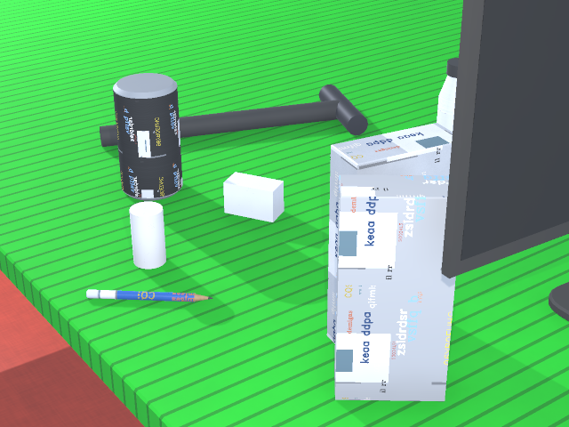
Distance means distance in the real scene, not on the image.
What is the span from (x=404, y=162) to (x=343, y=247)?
9.0cm

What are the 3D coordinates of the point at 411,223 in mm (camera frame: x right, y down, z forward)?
(88, 7, 692)

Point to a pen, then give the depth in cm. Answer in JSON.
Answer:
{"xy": [145, 295], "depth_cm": 88.7}

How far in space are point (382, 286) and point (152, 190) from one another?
0.405 metres

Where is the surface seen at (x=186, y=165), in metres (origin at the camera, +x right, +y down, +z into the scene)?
(-0.112, -0.055, 1.144)

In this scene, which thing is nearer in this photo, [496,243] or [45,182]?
[496,243]

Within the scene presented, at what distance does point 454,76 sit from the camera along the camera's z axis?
1058mm

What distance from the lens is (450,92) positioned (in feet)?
3.495

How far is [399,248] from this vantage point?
27.64 inches

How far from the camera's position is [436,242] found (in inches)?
27.51

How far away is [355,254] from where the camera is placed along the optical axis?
70.5 cm

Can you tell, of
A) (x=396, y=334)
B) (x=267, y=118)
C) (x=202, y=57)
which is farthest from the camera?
(x=202, y=57)

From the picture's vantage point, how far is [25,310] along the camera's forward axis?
209.6cm

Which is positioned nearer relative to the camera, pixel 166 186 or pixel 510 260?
pixel 510 260

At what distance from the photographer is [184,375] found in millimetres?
794

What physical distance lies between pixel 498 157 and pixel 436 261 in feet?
0.320

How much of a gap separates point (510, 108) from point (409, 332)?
0.191 meters

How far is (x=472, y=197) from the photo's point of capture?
64.6 centimetres

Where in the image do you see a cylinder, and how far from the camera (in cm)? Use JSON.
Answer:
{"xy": [148, 235], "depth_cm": 92.3}
